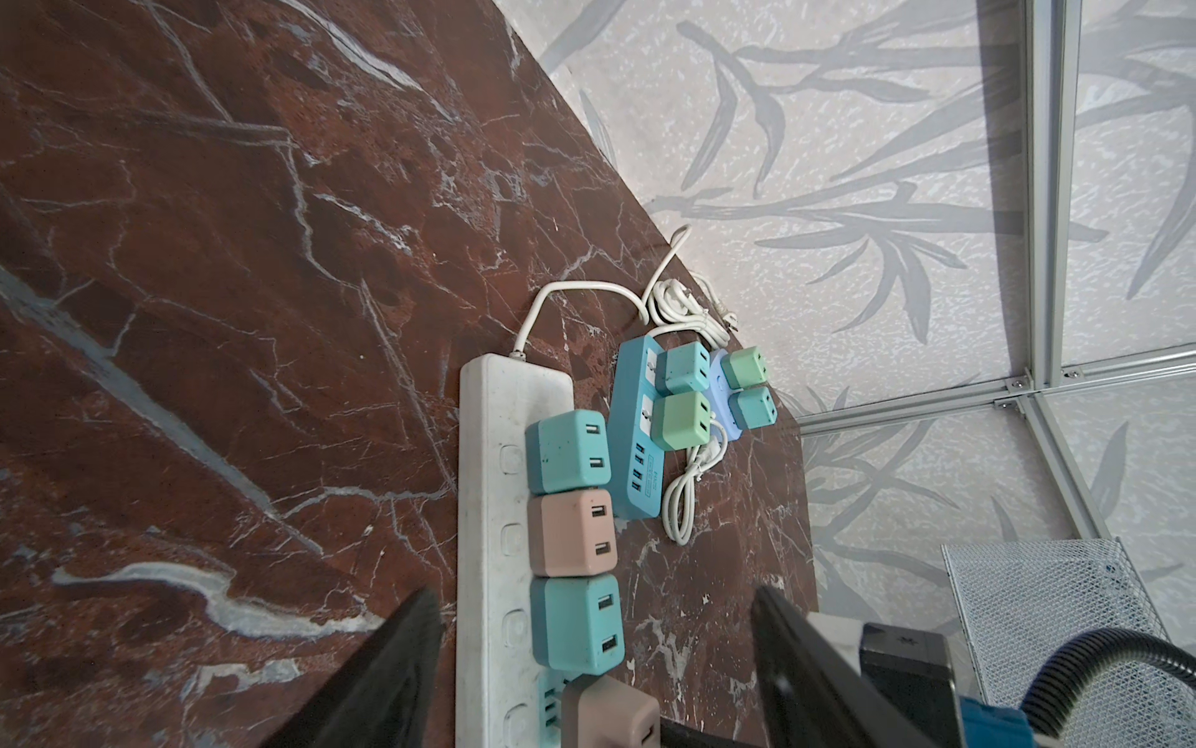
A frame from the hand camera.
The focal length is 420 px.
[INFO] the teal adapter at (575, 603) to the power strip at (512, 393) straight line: 0.12 metres
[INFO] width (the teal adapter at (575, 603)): 0.05 metres
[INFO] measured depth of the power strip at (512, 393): 0.26 metres
